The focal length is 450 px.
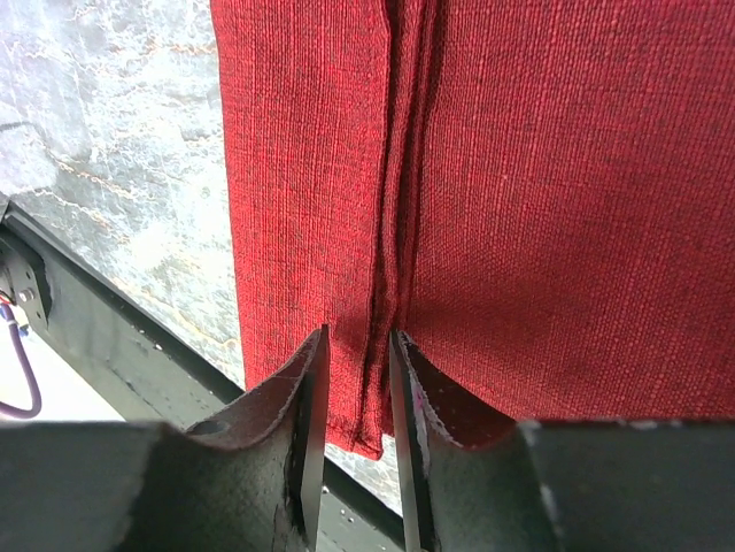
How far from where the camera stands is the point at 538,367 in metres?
0.126

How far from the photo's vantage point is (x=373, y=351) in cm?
14.8

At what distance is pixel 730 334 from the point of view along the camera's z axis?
3.93 inches

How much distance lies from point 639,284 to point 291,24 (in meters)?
0.112

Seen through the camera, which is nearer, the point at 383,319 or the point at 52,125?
the point at 383,319

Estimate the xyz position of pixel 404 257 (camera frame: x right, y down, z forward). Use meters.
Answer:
(0.012, -0.006, 0.132)

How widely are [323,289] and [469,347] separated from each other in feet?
0.167

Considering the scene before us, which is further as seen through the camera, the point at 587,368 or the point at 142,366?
the point at 142,366

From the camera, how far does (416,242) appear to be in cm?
13.1

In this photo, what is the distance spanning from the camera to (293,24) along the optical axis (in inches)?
4.80

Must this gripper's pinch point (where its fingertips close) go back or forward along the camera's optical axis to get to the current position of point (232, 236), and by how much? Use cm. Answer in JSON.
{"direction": "forward", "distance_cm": 2.0}

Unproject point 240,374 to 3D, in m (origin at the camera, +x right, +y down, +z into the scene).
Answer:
(-0.065, 0.050, 0.233)

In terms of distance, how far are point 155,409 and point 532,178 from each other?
30.2 centimetres

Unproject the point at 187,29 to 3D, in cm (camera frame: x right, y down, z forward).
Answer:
(-6.3, -8.8, 15.9)

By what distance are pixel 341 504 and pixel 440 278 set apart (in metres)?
0.154

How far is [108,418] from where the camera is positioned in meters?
0.381

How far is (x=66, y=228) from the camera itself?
286 mm

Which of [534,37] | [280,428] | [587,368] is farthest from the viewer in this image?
[587,368]

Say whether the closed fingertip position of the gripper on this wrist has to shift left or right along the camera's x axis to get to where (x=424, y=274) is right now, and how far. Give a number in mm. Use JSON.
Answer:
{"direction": "right", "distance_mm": 19}

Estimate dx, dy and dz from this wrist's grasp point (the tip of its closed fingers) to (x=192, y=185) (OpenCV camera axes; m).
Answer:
(-0.073, -0.060, 0.045)

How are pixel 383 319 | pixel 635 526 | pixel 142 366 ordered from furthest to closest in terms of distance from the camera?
pixel 142 366, pixel 383 319, pixel 635 526

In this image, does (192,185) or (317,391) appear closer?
(317,391)

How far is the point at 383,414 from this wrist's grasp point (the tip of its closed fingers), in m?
0.030

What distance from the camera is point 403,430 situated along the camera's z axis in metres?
0.104

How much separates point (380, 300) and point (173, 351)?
0.181 meters

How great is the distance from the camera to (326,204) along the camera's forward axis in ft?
0.458

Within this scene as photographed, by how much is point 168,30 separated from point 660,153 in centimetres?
16.6
